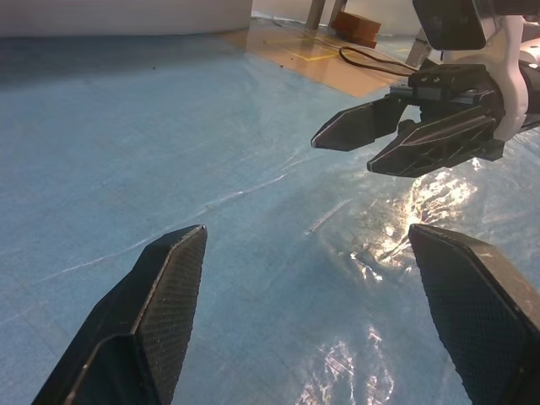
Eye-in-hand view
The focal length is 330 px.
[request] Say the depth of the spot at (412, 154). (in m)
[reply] 0.165
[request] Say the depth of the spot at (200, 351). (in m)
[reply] 0.164
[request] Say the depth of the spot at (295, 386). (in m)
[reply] 0.161
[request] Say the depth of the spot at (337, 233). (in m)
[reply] 0.259
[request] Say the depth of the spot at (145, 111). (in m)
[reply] 0.352
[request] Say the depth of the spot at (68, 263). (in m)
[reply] 0.186
